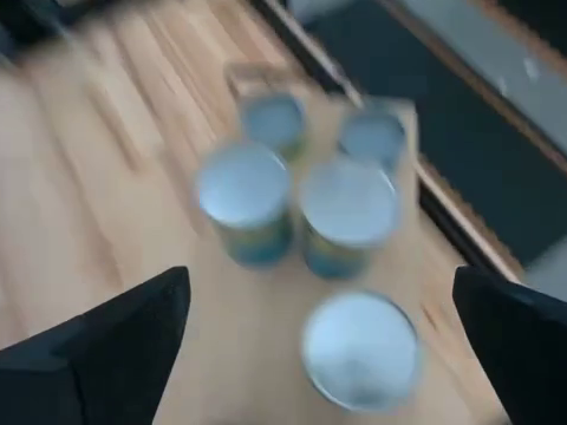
Compared to 10cm, is the silver-topped can at <360, 342> wider? Write 1 for yes and 0 for no.
=> 0
